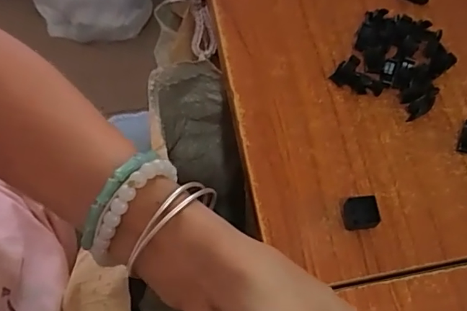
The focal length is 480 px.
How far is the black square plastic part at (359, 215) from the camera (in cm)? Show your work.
Endpoints: (341, 213), (379, 213)
Actual span ≈ 2.6 cm
Span in the image = 379 - 341 = 38 px
Distance = focal length · actual span / span in the image = 480 · 2.6 / 38 = 32.8 cm
